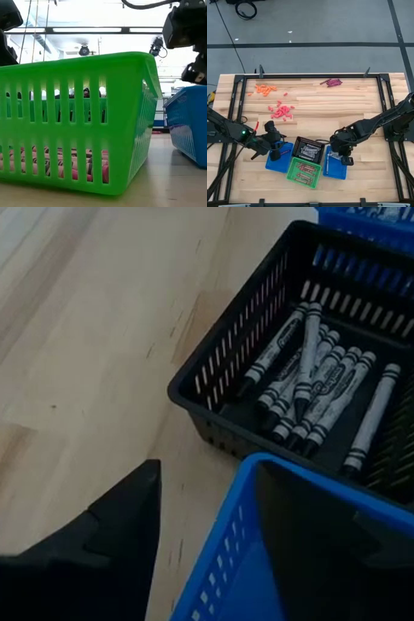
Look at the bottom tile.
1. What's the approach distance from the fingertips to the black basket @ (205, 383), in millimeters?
97
